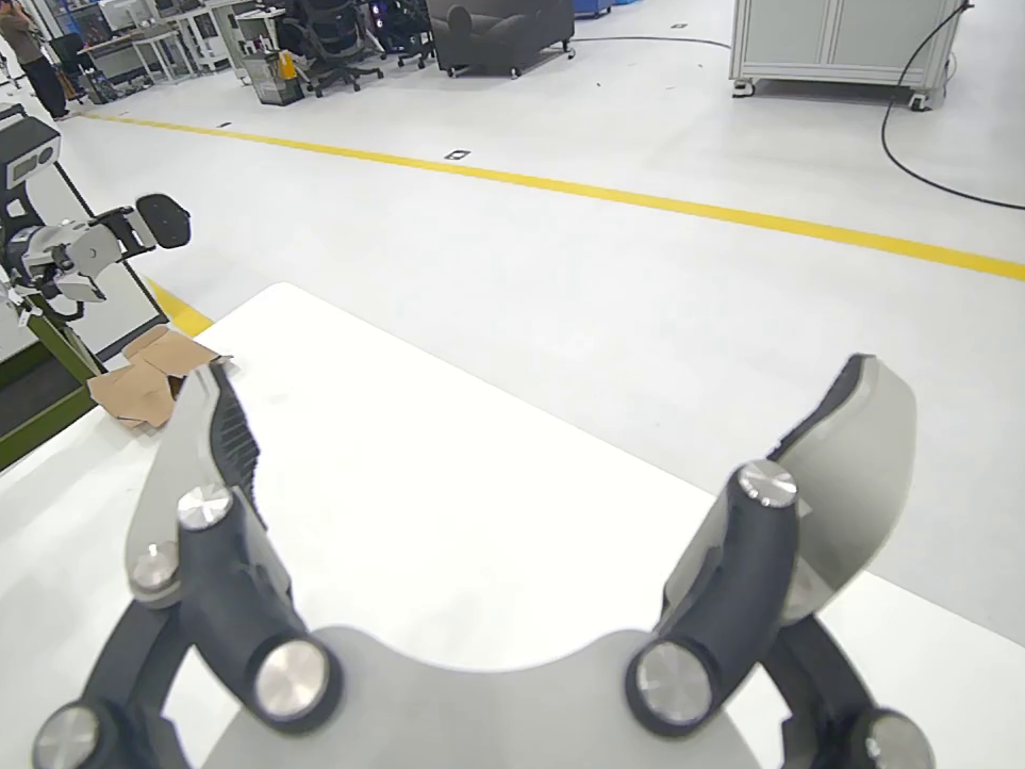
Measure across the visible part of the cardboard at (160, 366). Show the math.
Actual size ≈ 13.2 cm
Endpoints: (114, 416), (188, 338)
Size in the image = √((188 − 114)² + (416 − 338)²) = 108 px
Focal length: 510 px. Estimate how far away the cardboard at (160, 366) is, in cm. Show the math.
Depth = focal length × actual size ÷ size in the image = 510 × 13.2 ÷ 108 = 62.3 cm
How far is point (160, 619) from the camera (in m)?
0.072
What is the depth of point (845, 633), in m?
0.357
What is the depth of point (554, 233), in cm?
202.4
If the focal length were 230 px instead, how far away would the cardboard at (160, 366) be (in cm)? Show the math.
Depth = focal length × actual size ÷ size in the image = 230 × 13.2 ÷ 108 = 28.1 cm
